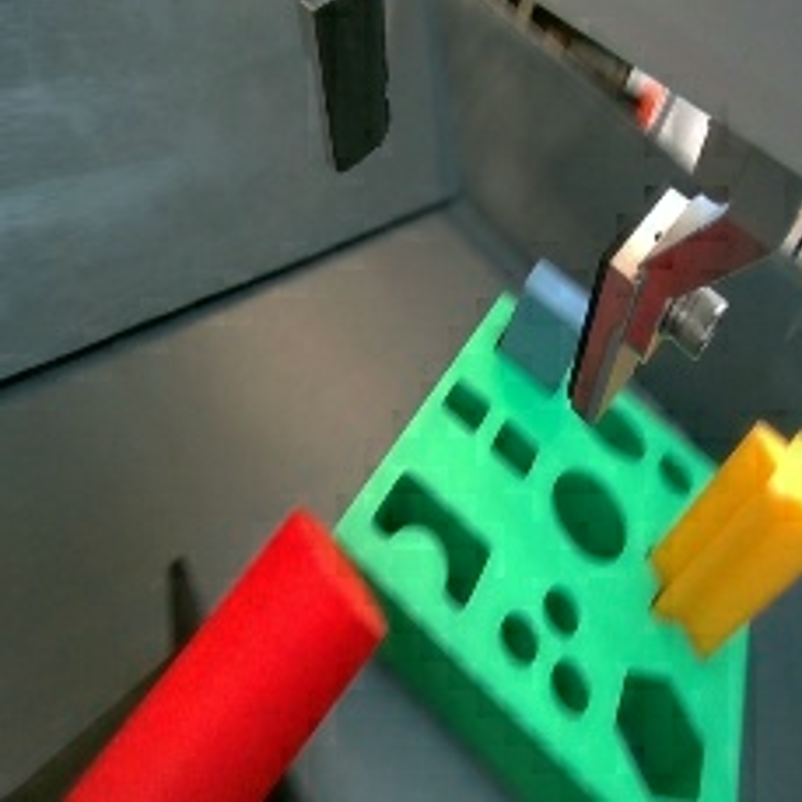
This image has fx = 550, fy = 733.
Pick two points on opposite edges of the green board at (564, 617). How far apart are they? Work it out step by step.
True size ≈ 24.7 cm
Opposite edges: (471, 739), (695, 448)
Size in the image = √((695 - 471)² + (739 - 448)²) = 367 px
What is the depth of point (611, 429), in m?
0.431
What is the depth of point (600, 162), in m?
0.521
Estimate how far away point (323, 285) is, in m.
0.465
